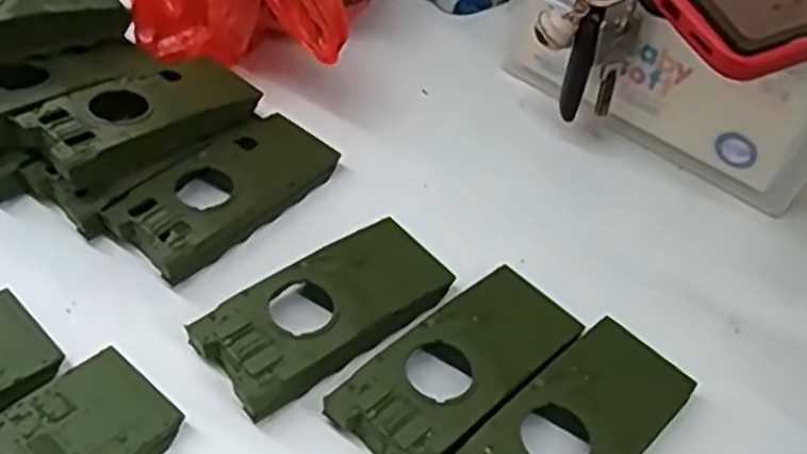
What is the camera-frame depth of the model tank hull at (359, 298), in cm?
33.4
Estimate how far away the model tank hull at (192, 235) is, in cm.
37.6
